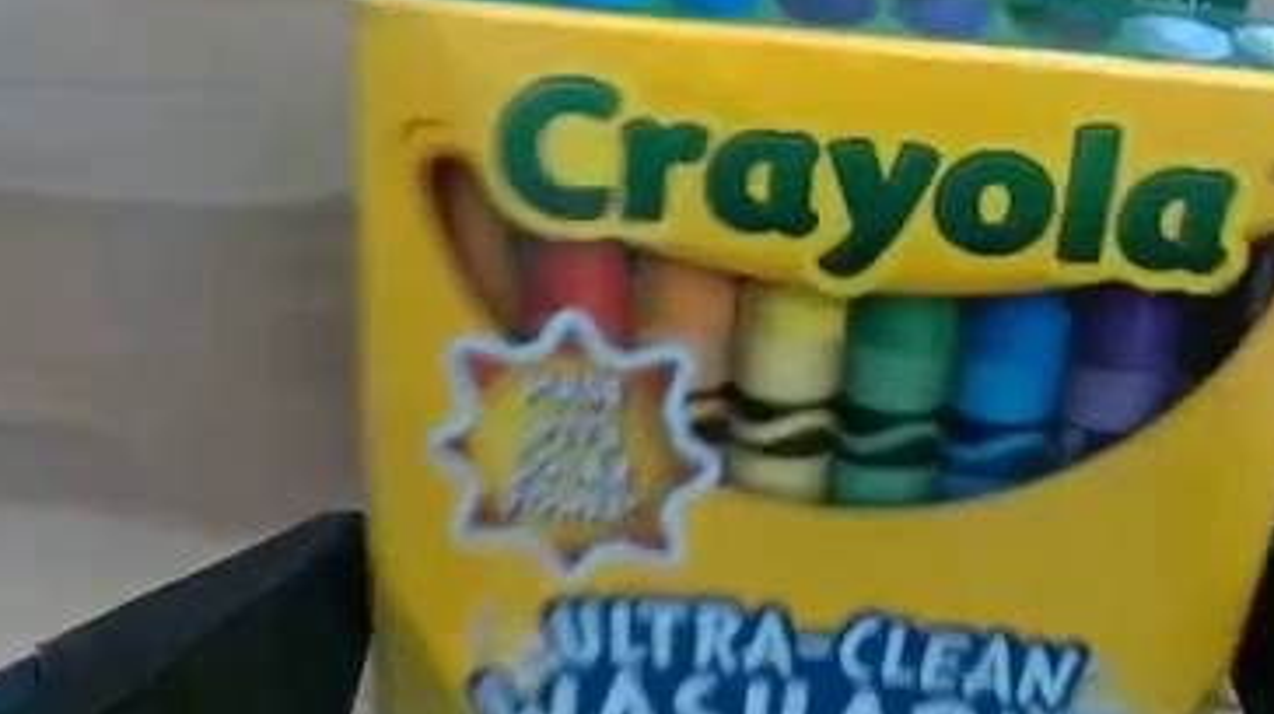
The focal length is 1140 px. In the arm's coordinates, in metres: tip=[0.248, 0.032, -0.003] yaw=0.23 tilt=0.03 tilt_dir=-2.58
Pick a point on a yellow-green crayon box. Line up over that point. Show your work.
Yellow-green crayon box: pixel (831, 474)
Where the gripper would land: (820, 576)
Error right in the picture ≈ -0.001 m
Error up in the picture ≈ 0.019 m
Picture right, in the arm's axes = (cos(yaw), sin(yaw)) = (cos(0.23), sin(0.23)) = (0.974, 0.228)
Picture up, in the arm's axes = (-sin(yaw), cos(yaw)) = (-0.228, 0.974)
Move = error right × picture right + error up × picture up = -0.001 × (0.974, 0.228) + 0.019 × (-0.228, 0.974) = (-0.005, 0.018) m
Goal = tip + move = (0.248, 0.032) + (-0.005, 0.018) = (0.243, 0.050) m
Distance to move = √((-0.005)² + 0.018²) = 0.019 m
Lined up to begin with (within 0.02 m)? 0.019 < 0.02, so yes
